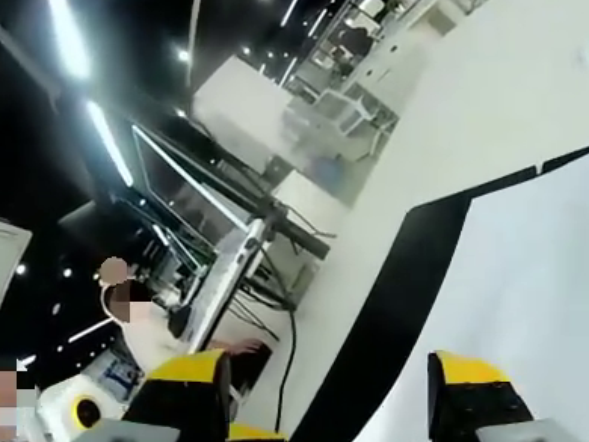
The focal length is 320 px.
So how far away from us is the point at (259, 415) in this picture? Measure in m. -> Roughly 0.400 metres from the viewpoint.
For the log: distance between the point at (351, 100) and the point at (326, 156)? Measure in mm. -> roughly 1070 millimetres
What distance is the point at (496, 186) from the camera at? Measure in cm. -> Estimated at 25.6 centimetres.
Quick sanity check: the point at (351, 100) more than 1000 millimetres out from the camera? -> yep
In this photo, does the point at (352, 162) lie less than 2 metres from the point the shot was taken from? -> nope
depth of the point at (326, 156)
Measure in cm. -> Looks like 393.1 centimetres.
